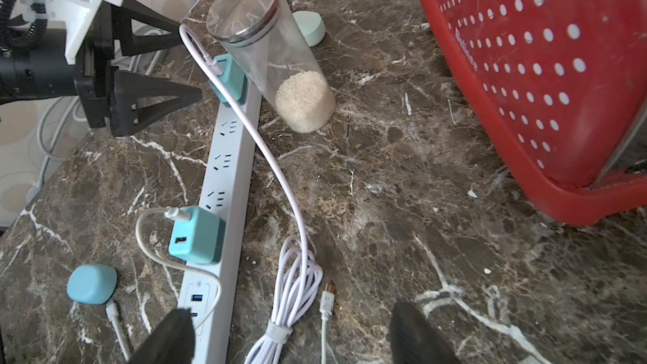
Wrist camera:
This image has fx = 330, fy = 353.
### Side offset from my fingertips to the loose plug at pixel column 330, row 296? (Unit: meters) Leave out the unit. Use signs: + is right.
0.032

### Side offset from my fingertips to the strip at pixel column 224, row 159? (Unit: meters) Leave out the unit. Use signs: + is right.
-0.076

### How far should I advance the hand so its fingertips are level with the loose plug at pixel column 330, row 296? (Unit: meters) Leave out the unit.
0.130

